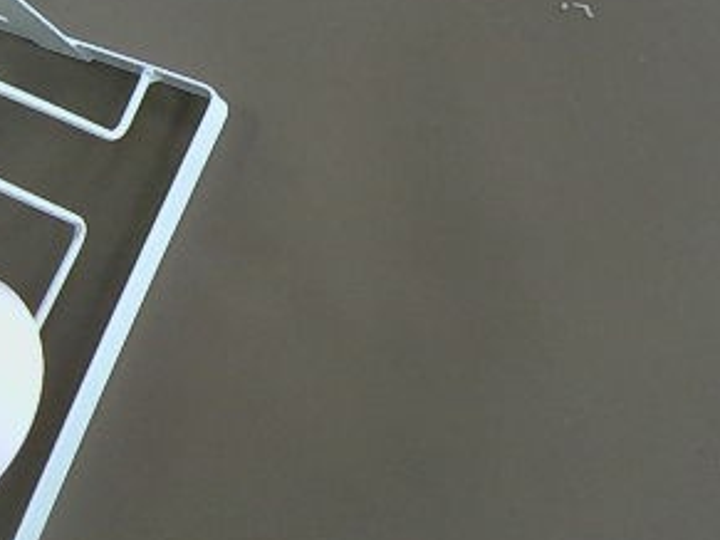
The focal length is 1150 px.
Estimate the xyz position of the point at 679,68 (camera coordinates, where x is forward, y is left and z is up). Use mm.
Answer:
(376, -107, 68)

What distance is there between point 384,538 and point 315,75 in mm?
155

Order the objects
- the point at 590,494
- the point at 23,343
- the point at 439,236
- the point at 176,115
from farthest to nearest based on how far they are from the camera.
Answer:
the point at 176,115 → the point at 439,236 → the point at 590,494 → the point at 23,343

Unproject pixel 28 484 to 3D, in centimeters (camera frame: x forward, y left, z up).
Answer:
(38.9, 10.2, -6.6)

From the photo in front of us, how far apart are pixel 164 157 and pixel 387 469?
12.9 cm

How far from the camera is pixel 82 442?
39.0 centimetres

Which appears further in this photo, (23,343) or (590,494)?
(590,494)

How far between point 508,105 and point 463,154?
23 mm

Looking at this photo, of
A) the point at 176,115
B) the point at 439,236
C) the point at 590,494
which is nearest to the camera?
the point at 590,494

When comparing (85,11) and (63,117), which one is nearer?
(63,117)

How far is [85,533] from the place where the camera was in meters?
0.384

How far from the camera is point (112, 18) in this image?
41.8 cm

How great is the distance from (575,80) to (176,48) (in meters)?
0.140

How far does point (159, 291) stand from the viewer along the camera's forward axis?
395mm

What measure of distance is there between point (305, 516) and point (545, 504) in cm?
7.4

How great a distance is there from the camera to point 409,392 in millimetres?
373

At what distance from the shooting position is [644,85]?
37.6 cm

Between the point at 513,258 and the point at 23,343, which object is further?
the point at 513,258

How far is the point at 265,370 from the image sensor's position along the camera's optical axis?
0.383 meters

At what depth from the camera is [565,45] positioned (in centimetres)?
38.5

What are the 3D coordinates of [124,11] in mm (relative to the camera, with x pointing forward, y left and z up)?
(418, 83, 92)

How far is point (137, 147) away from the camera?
0.405m
